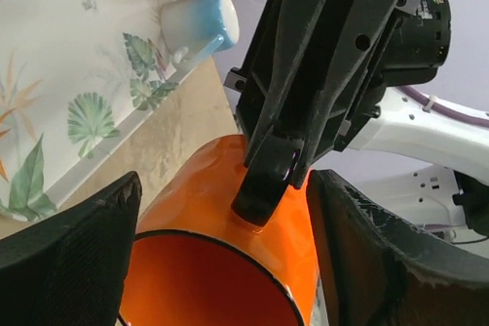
<question>To bring the handle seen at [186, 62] to the leaf-print tray seen at [9, 1], is the motion to the right or to the left in the image?</question>
<answer>left</answer>
<question>Tell me whether the leaf-print tray seen at [9, 1] has to head closer to the camera or farther from the camera to reach the handle.</question>
<answer>farther</answer>
<question>Regarding the picture, is the leaf-print tray seen at [9, 1] down or up from the handle?</question>
<answer>up</answer>
